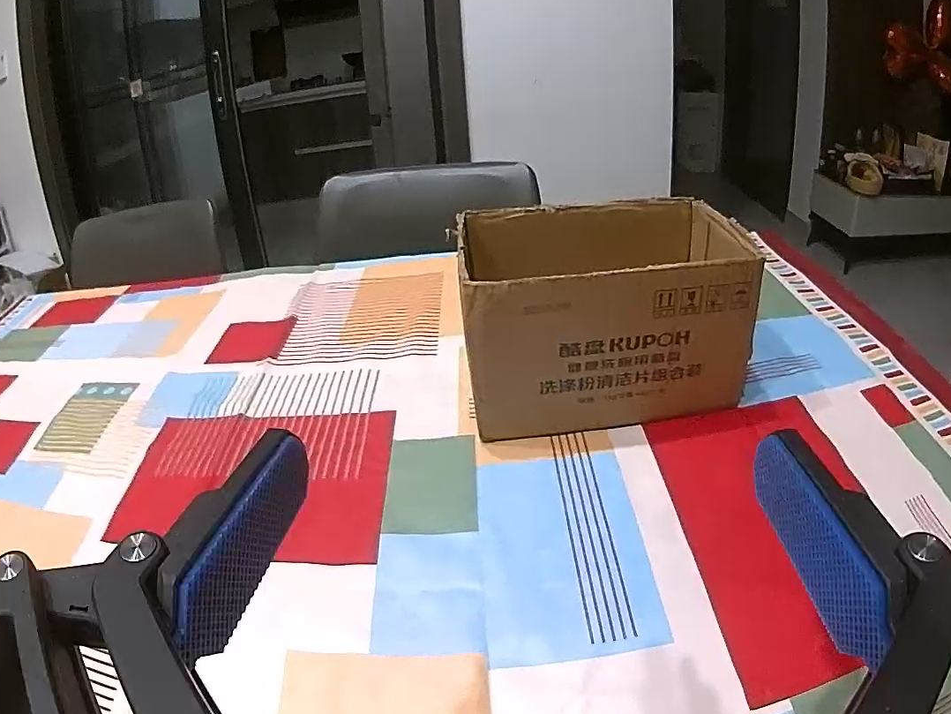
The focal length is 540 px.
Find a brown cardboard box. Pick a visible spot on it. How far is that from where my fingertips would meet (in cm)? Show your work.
Where the fingertips would meet: at (530, 420), depth ≈ 13.1 cm
Brown cardboard box: at (598, 313), depth ≈ 38.6 cm
Forward = object depth - fingertip depth = 38.6 - 13.1 = 25.5 cm
Right of the fingertips ≈ 4.9 cm
Down from the fingertips ≈ -1.0 cm
Total distance = √(forward² + right² + down²) = √(25.5² + 4.9² + (-1.0)²) = 26.0 cm
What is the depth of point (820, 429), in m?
0.42
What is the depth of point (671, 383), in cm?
42.6
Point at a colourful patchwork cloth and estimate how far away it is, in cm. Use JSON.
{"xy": [554, 628], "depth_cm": 28.0}
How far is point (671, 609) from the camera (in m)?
0.28
